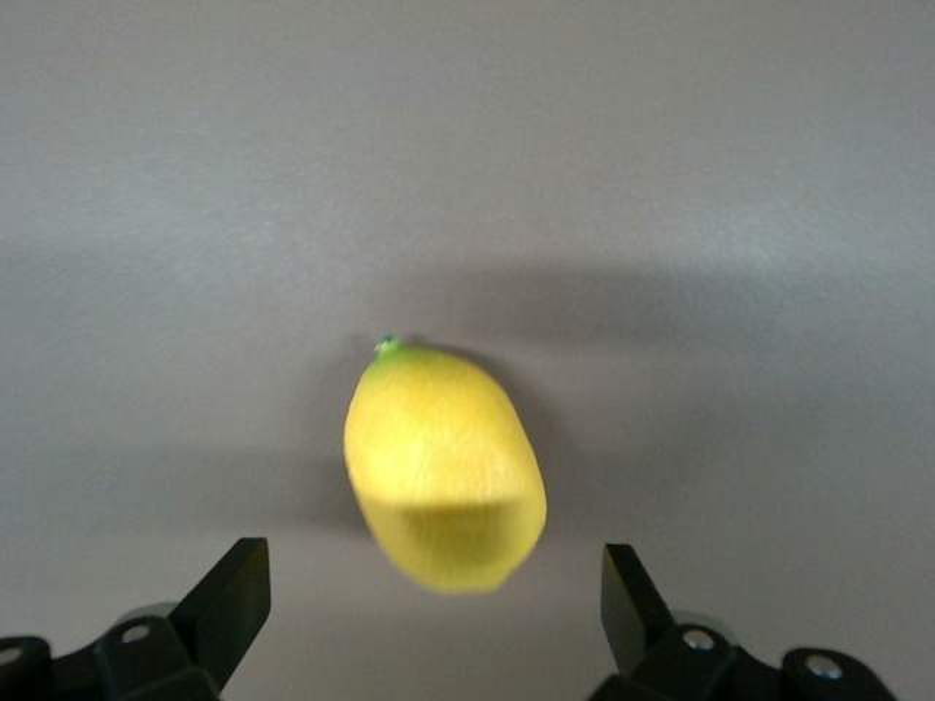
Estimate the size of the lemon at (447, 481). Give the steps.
Real size ≈ 9.6 cm
Edges: (384, 340), (495, 588)
Size in pixels = √((495 - 384)² + (588 - 340)²) = 272 px
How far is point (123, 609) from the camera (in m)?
0.230
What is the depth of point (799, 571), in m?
0.246
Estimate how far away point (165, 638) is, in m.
0.109
